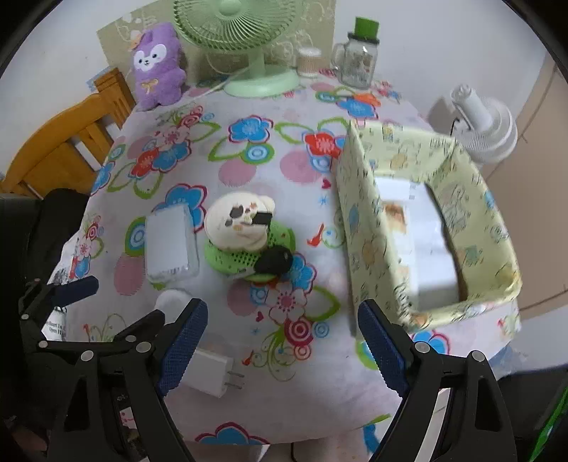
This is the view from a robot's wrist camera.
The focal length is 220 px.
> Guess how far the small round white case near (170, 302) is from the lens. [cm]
20.5
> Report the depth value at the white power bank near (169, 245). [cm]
21.3
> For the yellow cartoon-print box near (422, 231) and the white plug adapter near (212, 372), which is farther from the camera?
yellow cartoon-print box
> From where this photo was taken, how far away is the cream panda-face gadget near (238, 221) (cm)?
23.6
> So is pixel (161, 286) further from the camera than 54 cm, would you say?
Nope
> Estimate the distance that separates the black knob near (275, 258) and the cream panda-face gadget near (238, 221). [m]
0.059
